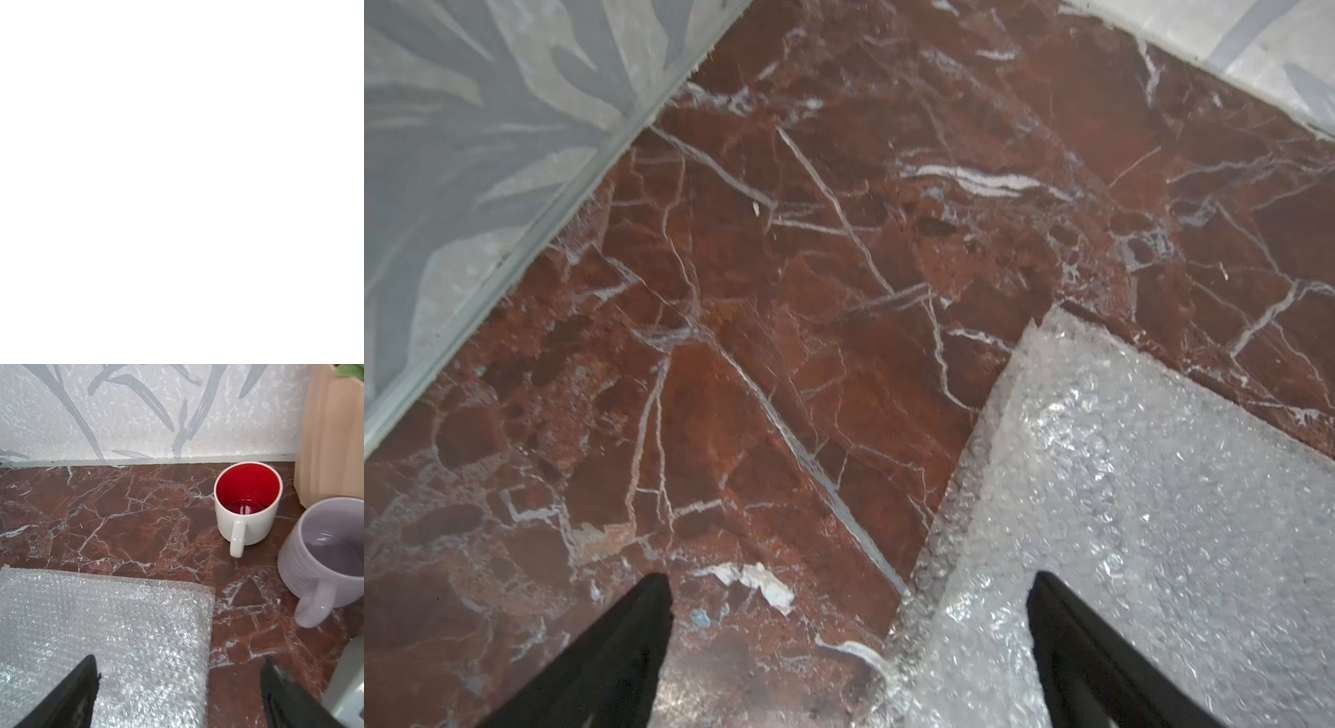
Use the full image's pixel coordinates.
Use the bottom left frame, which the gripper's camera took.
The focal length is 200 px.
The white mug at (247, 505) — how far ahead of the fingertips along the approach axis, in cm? 26
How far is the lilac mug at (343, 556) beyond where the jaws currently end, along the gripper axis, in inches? 7
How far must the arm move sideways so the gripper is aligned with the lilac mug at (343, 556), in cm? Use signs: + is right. 22
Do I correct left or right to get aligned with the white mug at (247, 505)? right
